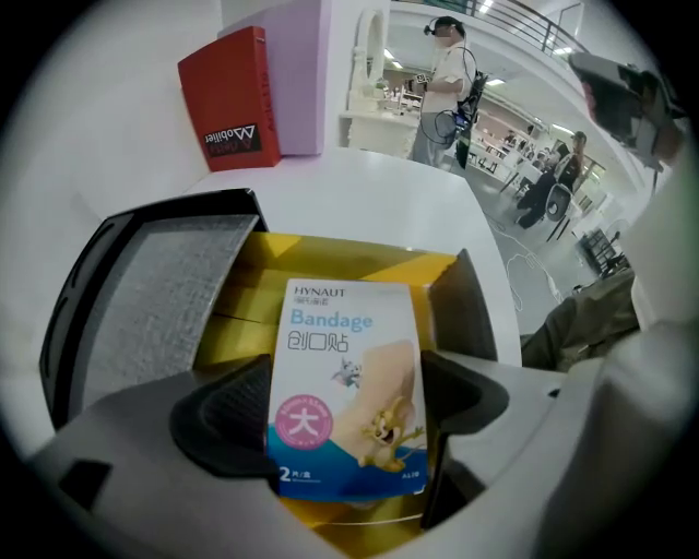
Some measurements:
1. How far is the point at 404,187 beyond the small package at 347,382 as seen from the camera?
0.164 m
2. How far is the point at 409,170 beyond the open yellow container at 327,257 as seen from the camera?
0.165 m
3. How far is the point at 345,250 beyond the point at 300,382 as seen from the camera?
0.036 m
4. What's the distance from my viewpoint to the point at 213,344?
0.101 m
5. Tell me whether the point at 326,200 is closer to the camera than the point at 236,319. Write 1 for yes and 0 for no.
0
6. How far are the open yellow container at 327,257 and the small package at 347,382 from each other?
0.084 m
